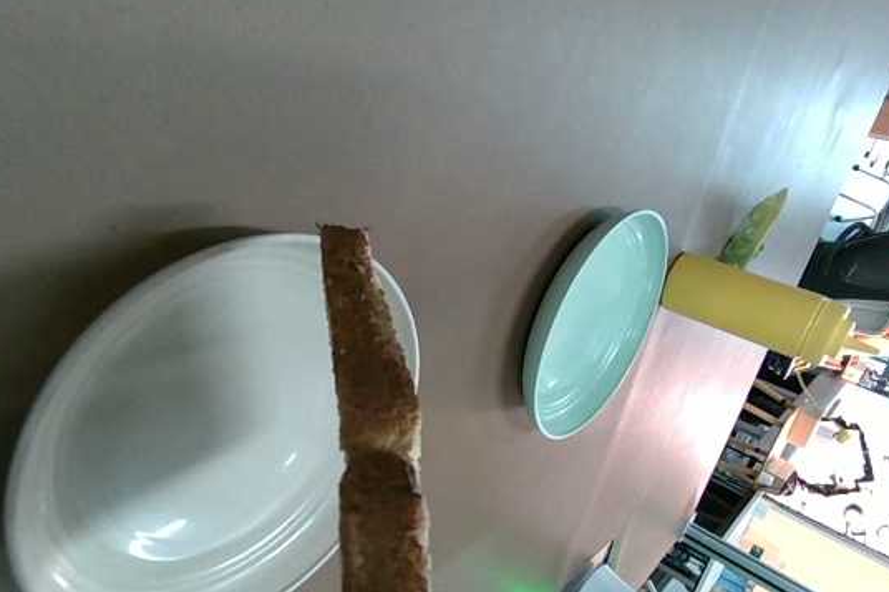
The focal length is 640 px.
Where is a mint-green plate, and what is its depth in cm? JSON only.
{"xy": [602, 297], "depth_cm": 55.1}
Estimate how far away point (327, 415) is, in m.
0.317
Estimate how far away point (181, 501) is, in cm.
27.0
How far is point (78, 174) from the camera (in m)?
0.203
